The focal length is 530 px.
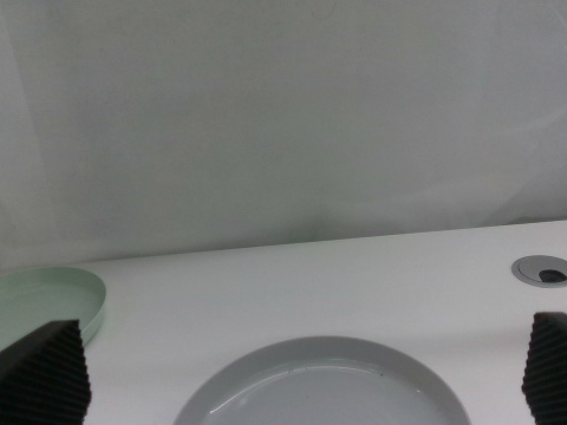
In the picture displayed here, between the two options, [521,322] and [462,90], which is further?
[462,90]

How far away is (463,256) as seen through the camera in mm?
543

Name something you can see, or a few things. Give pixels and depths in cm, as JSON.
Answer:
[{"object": "grey bowl", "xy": [317, 384], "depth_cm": 38.1}]

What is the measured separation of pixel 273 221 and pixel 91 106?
0.760 ft

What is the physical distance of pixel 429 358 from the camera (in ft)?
1.318

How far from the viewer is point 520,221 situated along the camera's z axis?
25.25 inches

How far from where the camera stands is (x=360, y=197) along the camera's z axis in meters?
0.614

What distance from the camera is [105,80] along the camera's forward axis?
1.787 feet

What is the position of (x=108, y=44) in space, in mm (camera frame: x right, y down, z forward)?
(-174, -167, 531)

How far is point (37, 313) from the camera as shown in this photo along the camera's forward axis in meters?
0.523

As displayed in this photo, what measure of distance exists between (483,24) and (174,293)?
414mm

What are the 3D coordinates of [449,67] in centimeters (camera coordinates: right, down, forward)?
(17.3, -15.1, 56.1)

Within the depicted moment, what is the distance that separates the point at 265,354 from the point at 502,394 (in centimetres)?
16.5

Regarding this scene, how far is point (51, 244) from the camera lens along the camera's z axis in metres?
0.618

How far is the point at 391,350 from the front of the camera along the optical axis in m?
0.380

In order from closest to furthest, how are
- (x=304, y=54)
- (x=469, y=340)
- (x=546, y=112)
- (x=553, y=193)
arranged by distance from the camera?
1. (x=469, y=340)
2. (x=304, y=54)
3. (x=546, y=112)
4. (x=553, y=193)

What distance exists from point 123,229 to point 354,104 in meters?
0.296

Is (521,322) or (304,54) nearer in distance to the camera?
(521,322)
